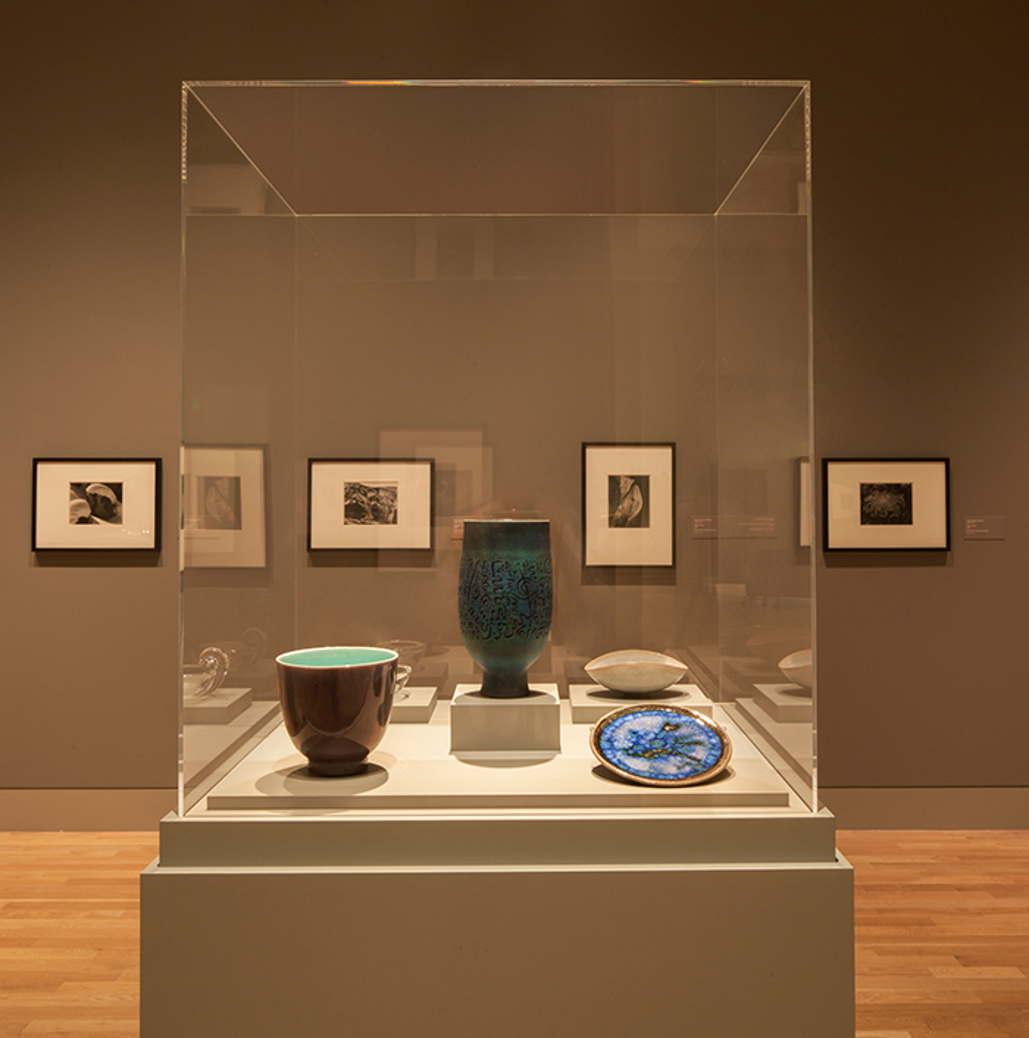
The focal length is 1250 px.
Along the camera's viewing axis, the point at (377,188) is 1.75 meters out.
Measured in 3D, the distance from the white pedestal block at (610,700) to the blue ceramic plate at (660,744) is 0.15 meters.
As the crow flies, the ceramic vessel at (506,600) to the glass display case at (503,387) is 0.29 meters.
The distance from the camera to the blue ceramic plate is 1.63 meters.
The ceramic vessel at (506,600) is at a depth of 1.68 meters.
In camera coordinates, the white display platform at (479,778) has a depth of 1.59 meters.
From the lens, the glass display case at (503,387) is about 1.72 meters away.
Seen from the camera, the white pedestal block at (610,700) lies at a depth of 1.76 meters.
